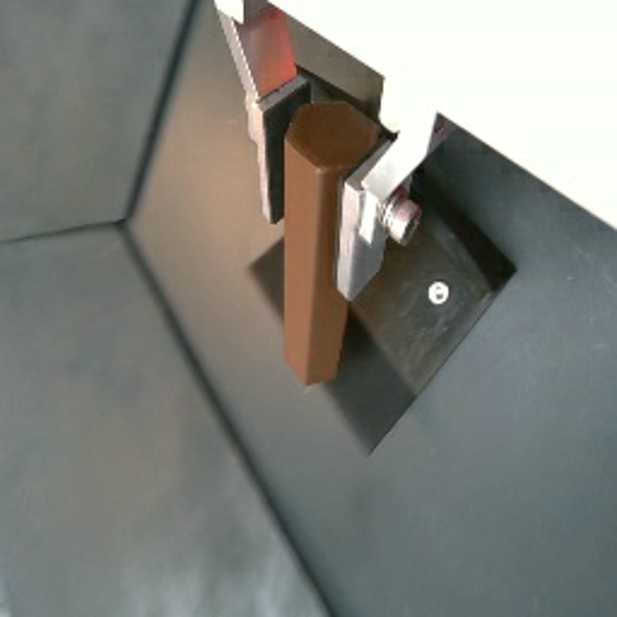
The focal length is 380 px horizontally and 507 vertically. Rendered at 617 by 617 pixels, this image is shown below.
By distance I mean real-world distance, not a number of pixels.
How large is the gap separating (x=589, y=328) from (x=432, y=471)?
0.105 metres

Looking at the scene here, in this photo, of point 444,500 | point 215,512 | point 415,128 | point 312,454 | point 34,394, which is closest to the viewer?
point 415,128

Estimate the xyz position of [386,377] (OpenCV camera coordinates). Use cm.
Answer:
(5.3, 3.2, 23.2)

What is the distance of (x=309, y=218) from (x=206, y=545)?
0.254 metres

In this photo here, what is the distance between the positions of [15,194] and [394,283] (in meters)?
0.385

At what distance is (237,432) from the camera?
33.5 cm

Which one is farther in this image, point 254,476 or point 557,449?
point 254,476

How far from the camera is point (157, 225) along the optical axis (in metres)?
0.371

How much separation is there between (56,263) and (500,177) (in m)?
0.409

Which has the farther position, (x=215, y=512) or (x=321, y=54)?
(x=215, y=512)

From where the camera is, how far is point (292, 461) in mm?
301

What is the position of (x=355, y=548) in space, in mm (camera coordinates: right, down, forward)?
(40, 132, 275)

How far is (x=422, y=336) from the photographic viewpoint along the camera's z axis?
0.222 m

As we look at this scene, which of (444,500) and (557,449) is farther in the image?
(444,500)

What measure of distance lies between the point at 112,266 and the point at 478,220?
34.5 cm

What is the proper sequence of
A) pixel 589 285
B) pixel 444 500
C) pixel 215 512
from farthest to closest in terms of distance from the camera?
pixel 215 512 > pixel 444 500 > pixel 589 285

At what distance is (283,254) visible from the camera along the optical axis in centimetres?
26.0

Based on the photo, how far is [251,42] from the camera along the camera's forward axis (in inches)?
4.63

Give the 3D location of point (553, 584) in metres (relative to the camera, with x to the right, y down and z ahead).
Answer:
(0.136, 0.112, 0.202)

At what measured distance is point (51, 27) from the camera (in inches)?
12.25

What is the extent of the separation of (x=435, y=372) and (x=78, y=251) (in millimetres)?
365

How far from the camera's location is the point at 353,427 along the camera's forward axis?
0.727 ft

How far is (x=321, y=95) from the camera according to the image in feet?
0.591
